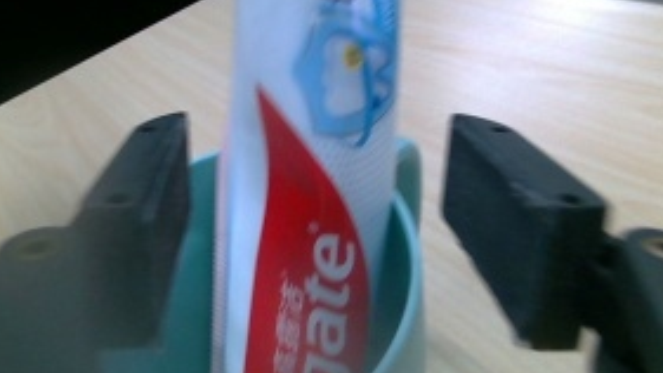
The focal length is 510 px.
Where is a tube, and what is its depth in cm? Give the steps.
Pixel: (312, 131)
Edge pixels: (232, 115), (393, 124)
Span in the image = √((393 − 232)² + (124 − 115)²) = 161 px
True span ≈ 2.9 cm
Distance = focal length × true span / span in the image = 510 × 2.9 / 161 = 9.2 cm
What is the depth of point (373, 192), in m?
0.093
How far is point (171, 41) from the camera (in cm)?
46.6
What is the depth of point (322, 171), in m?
0.090
